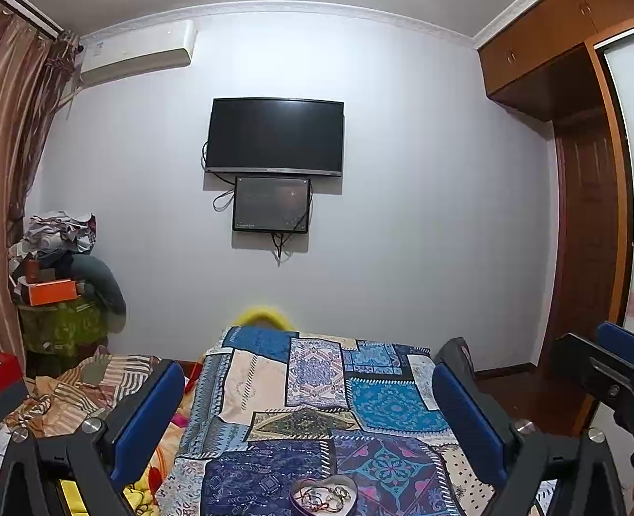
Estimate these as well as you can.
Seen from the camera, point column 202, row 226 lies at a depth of 1.57 metres.
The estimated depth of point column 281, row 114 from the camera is 1.49 metres.
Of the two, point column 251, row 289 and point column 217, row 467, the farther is point column 251, row 289.
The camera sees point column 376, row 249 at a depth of 1.67 metres.
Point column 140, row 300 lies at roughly 1.55 metres from the camera.
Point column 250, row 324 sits 1.63 metres from the camera.
